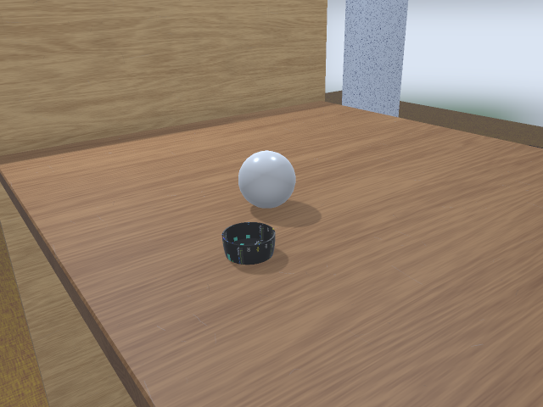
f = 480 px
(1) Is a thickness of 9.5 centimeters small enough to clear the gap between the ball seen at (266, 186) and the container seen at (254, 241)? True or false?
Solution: False
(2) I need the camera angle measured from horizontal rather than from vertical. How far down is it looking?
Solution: About 23 degrees
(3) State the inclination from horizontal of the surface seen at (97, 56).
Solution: About 90 degrees
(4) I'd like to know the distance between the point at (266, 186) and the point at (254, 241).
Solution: About 7.3 centimeters
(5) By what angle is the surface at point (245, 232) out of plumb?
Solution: About 6 degrees
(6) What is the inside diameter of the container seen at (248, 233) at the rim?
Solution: About 4.8 centimeters
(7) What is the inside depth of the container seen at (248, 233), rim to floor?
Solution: About 1.7 centimeters
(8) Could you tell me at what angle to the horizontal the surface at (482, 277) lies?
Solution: About 0 degrees
